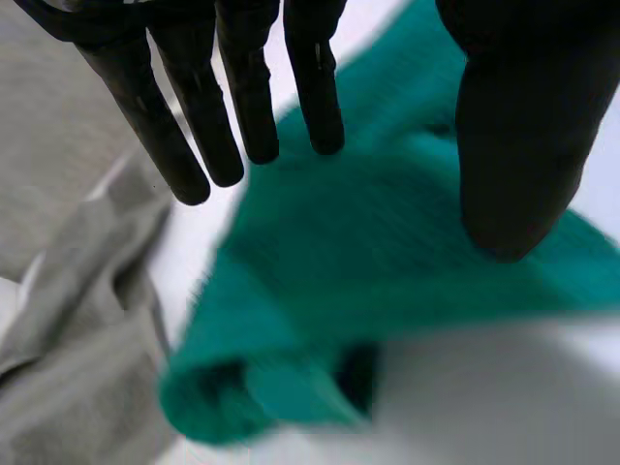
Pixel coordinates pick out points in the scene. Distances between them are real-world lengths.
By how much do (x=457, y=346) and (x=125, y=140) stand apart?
61.2 centimetres

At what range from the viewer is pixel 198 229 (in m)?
0.347

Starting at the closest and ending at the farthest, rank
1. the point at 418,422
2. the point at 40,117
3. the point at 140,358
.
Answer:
the point at 418,422
the point at 140,358
the point at 40,117

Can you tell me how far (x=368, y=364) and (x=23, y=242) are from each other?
622mm

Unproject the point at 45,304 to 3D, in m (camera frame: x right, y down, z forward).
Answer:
(-0.221, 0.057, 0.314)

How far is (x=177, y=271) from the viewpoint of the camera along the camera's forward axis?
0.327 meters

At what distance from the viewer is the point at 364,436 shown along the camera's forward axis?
0.608 feet

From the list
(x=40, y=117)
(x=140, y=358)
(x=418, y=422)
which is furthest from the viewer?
(x=40, y=117)

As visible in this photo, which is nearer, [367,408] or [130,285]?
[367,408]

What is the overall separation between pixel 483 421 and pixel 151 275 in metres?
0.286

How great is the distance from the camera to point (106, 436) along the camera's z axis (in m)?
0.243

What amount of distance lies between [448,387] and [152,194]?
34.7cm

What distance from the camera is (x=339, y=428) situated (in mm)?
192

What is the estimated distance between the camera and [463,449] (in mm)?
166

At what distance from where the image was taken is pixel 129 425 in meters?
0.241

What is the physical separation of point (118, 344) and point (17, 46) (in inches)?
18.27

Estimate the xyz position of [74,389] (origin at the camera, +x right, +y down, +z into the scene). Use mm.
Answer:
(-169, 110, 269)

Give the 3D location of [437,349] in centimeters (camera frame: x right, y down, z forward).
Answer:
(6.4, 5.8, 19.2)

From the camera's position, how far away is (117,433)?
24.1cm

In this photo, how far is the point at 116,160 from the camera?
62.5 centimetres

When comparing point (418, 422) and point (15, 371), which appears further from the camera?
point (15, 371)

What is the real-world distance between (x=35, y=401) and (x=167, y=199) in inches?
8.10

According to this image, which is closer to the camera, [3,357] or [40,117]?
[3,357]
